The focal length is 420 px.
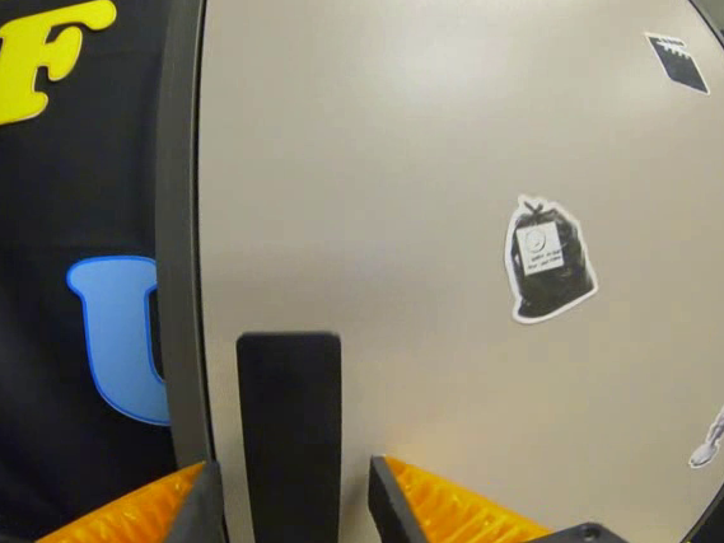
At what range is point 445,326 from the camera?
154mm

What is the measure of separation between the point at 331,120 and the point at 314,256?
0.061 metres

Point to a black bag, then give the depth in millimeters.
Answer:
[549,262], 164 millimeters

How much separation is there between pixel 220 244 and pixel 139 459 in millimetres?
653

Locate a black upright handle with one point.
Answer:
[290,466]

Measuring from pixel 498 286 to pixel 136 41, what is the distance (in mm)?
795

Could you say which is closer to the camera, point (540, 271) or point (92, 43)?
point (540, 271)

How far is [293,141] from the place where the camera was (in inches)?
5.84

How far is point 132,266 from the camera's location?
1.908 feet

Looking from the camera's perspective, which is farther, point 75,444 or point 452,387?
point 75,444

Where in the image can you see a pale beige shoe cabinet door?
(475, 233)

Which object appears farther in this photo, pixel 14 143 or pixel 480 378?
pixel 14 143

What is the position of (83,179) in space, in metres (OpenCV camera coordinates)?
(-0.456, -0.184, 0.568)

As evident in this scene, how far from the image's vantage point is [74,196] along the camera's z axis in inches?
22.24

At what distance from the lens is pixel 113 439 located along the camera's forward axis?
21.98 inches

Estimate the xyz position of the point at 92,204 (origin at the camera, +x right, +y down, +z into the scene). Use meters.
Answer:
(-0.436, -0.134, 0.574)

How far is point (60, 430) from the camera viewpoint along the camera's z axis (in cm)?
52.7

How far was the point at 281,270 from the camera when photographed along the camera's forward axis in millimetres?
145

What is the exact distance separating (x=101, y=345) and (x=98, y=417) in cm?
15.0

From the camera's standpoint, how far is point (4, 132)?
51.6 cm
